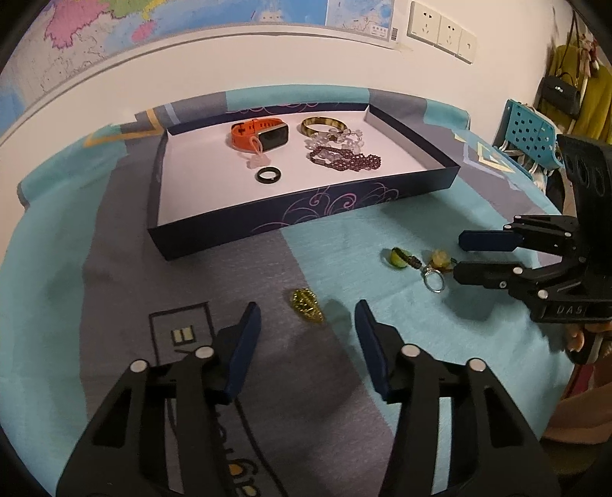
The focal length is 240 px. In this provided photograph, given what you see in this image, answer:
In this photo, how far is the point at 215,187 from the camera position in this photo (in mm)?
191

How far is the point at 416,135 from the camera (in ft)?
0.833

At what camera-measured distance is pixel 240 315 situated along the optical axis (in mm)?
125

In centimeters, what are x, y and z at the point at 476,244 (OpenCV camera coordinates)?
(14.4, -0.2, 16.3)

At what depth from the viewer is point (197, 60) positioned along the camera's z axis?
22.9 centimetres

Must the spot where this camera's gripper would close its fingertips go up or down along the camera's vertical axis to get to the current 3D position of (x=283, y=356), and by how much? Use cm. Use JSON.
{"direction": "down", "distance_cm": 2.2}

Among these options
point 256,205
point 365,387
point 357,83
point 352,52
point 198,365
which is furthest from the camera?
point 357,83

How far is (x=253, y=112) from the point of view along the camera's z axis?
25.7 centimetres

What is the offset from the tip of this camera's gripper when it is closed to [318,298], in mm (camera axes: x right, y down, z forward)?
(7, -4, 7)

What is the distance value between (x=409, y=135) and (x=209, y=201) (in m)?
0.255

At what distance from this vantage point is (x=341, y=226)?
6.92 inches

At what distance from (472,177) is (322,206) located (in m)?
0.253

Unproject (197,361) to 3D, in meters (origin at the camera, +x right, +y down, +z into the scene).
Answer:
(-0.038, 0.040, 0.068)

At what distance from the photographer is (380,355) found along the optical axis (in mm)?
76

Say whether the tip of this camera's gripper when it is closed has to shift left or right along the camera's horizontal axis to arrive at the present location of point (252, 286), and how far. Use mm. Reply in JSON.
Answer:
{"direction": "left", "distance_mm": 33}

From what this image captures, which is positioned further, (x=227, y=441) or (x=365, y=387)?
(x=365, y=387)

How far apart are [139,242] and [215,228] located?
0.072 m

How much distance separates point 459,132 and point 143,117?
0.599 m

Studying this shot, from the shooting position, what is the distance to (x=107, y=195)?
0.587 feet

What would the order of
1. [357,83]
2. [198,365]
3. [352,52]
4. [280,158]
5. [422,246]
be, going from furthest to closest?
[357,83] → [352,52] → [280,158] → [422,246] → [198,365]

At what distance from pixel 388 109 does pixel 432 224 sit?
326mm

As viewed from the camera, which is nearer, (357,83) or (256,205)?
(256,205)

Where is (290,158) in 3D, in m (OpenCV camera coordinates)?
(-0.017, -0.090, 0.229)

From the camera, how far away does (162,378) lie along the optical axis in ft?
0.199

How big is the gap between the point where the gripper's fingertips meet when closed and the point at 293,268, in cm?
2.9

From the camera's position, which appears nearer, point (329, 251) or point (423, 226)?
point (329, 251)

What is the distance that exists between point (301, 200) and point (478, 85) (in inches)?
27.83
